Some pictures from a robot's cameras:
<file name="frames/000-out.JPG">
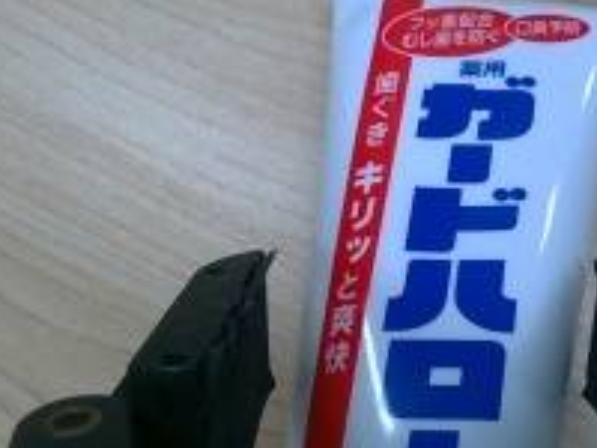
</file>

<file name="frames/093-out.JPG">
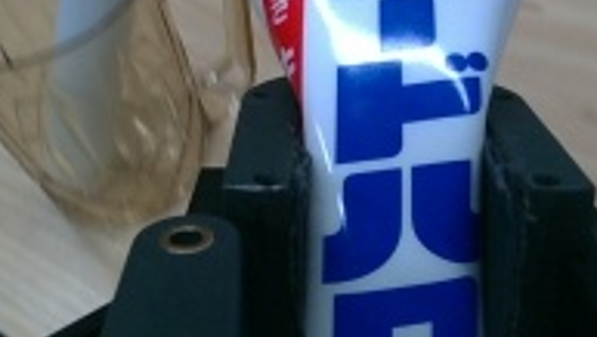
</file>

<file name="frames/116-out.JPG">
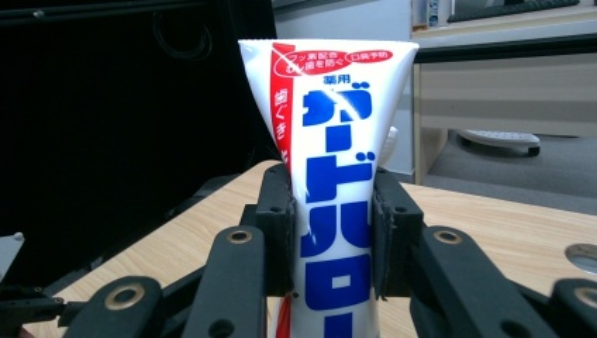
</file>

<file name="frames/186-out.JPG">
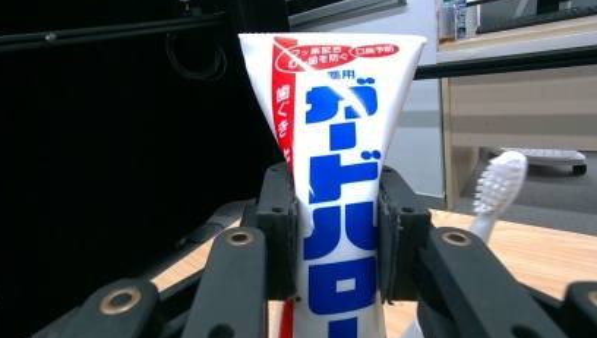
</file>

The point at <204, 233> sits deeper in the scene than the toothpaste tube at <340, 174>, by one hundred forty-one centimetres.
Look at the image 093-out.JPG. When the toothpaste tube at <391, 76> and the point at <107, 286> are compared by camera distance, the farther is the point at <107, 286>.
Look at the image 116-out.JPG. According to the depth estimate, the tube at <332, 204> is eight centimetres from the camera.
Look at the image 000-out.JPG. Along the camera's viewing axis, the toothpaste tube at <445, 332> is ten centimetres out.
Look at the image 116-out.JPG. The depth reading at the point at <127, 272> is forty-two centimetres.
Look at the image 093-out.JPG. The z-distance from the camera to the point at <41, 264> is twenty-seven centimetres.
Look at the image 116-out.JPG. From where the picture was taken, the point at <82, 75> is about one hundred five centimetres away.
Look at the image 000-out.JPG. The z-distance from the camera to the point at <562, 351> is eight centimetres.
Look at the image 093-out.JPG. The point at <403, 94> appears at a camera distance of eight centimetres.
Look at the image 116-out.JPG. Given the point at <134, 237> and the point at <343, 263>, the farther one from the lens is the point at <134, 237>.
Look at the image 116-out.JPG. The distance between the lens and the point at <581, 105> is one hundred seven centimetres.
